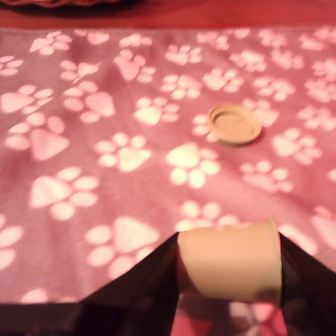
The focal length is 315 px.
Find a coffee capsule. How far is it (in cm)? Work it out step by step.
Pixel: (229, 260)
Edge pixels: (229, 226), (230, 301)
Apparent size = sqrt((230 - 229)**2 + (301 - 226)**2) = 75 px
True size ~ 2.7 cm
Depth = focal length * true size / apparent size = 315 * 2.7 / 75 = 11.3 cm
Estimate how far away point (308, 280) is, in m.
0.086
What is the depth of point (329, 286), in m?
0.083
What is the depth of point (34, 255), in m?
0.138
